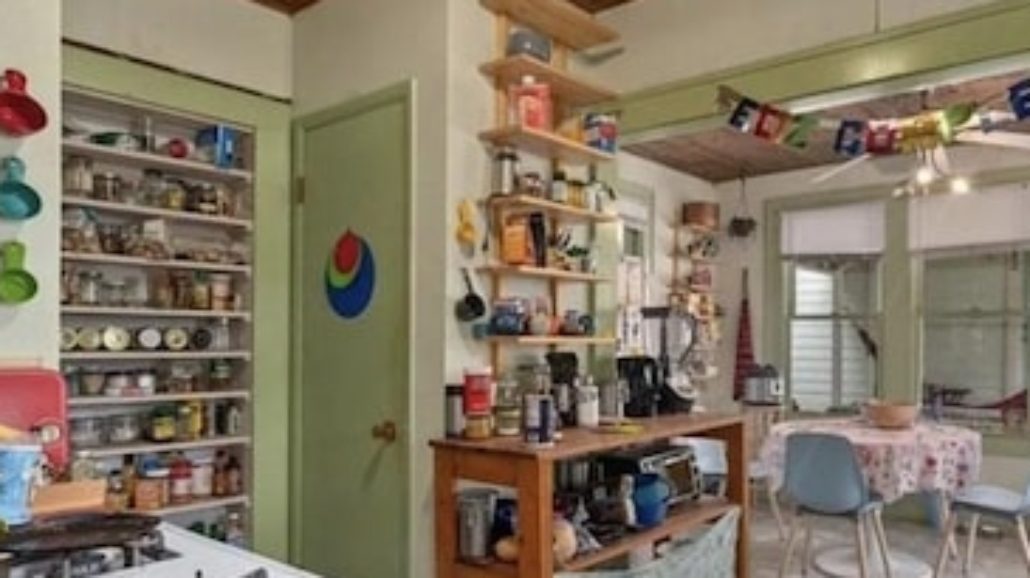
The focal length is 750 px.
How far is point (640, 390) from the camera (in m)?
2.898
